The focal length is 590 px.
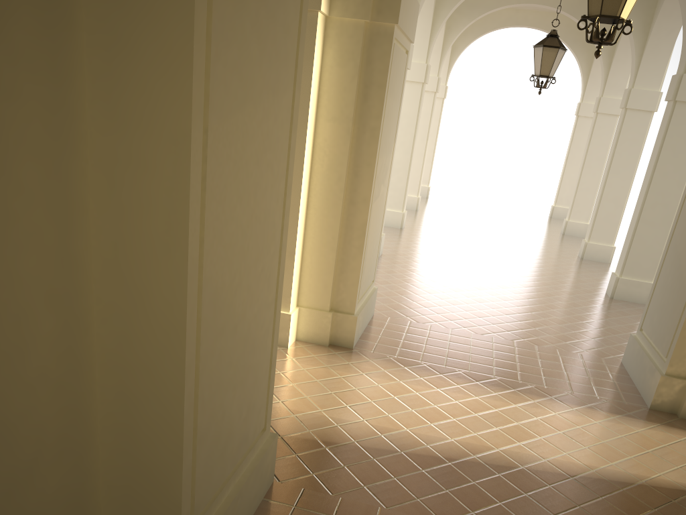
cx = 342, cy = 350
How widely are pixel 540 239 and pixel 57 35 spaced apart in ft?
54.1

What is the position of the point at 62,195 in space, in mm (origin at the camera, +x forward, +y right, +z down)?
(2296, -1097, -609)

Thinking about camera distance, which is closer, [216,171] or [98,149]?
[98,149]

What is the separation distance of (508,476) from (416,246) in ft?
30.8

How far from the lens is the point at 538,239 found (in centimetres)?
1695

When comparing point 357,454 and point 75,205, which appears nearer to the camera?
point 75,205

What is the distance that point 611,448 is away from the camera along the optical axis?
573 centimetres

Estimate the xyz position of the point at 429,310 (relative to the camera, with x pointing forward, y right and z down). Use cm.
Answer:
(916, 135, -63)

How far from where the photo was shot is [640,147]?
13793mm

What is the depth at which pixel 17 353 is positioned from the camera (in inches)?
87.5

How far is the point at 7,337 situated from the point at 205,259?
2.81 ft

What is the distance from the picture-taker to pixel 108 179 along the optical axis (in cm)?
242

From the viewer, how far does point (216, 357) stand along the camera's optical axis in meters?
2.99

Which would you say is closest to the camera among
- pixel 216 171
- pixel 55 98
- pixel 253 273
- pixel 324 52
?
pixel 55 98

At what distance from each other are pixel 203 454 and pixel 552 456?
141 inches

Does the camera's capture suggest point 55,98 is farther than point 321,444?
No

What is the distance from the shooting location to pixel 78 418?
270cm

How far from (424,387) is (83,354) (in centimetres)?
438

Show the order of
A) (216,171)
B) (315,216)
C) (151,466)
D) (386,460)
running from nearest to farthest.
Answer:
(216,171) → (151,466) → (386,460) → (315,216)

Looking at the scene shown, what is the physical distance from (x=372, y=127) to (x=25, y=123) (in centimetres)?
486

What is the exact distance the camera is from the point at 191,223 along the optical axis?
243 cm

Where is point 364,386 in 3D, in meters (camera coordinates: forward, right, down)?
(6.32, 0.23, 0.38)

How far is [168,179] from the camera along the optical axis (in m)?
2.36
